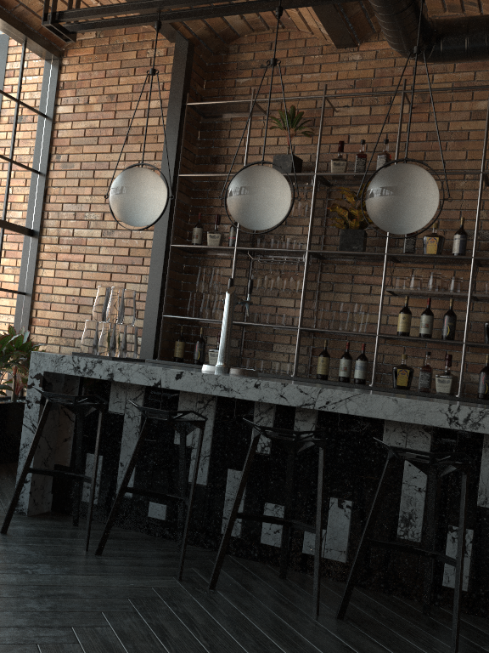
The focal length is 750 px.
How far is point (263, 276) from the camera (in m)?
5.877
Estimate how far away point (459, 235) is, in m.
5.168
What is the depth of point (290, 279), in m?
5.779
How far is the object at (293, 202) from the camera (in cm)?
569.4
